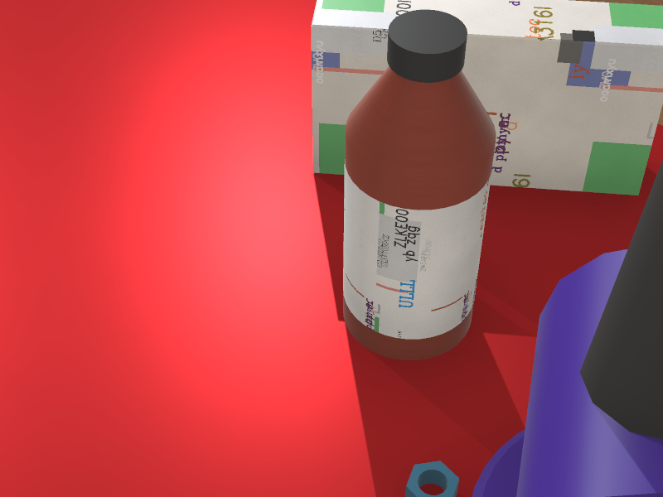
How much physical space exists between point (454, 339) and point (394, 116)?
0.420 ft

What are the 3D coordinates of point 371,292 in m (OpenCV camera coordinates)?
(0.018, 0.019, 0.483)

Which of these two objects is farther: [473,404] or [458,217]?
[473,404]

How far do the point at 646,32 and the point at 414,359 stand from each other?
0.632ft

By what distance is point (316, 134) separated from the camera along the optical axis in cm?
57.9

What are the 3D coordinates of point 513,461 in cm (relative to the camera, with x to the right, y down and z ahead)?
(7.0, 8.3, 42.5)

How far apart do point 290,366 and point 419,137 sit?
0.446 feet

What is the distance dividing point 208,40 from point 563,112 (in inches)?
9.68

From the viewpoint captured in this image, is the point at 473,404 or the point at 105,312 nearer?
the point at 473,404

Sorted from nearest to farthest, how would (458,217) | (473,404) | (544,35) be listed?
(458,217)
(473,404)
(544,35)

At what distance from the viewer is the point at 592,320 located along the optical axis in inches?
14.09

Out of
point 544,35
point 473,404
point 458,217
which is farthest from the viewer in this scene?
point 544,35

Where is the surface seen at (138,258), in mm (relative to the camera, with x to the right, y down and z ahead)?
(-97, 5, 552)

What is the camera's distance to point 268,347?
20.13 inches

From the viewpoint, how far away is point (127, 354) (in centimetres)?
50.8

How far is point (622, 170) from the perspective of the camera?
0.574 metres

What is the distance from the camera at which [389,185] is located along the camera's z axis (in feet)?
1.426

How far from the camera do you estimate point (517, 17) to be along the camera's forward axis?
537mm

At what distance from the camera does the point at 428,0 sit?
1.798 ft

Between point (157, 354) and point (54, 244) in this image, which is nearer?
point (157, 354)

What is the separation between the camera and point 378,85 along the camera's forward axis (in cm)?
43.5

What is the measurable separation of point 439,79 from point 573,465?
161 millimetres

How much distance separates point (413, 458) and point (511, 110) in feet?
0.623
